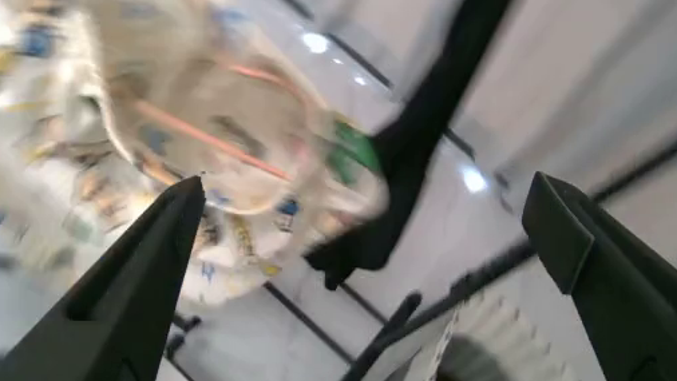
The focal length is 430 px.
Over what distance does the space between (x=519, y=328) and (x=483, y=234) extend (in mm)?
600

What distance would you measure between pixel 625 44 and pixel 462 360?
85.7cm

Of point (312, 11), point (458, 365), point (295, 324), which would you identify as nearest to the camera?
point (458, 365)

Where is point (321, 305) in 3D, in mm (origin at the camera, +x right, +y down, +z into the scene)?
(-44, 308, 1150)

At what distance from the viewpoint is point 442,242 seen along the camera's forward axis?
133.2 centimetres

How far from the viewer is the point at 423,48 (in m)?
1.428

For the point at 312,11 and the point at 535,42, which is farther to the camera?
the point at 312,11

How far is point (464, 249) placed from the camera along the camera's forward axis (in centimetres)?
133.6

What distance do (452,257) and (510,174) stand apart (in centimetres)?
39.2

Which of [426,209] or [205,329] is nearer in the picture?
[205,329]

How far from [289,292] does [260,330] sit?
12.6cm

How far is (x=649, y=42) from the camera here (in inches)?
40.08

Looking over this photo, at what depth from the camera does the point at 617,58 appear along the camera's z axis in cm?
108.4

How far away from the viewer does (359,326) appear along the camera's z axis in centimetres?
114.2

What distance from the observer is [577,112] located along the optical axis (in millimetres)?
1231

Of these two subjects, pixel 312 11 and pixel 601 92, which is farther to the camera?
pixel 312 11

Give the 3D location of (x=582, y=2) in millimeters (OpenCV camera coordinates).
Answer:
(614, -474, 1092)

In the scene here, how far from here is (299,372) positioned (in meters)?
1.049

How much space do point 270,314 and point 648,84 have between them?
110.5 cm

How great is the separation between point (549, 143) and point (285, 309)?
3.081 feet

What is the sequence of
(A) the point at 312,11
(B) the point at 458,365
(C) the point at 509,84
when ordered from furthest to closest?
1. (A) the point at 312,11
2. (C) the point at 509,84
3. (B) the point at 458,365

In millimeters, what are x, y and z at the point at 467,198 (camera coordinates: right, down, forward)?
(429, 28, 1442)

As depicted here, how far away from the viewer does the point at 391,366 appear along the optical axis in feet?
3.603
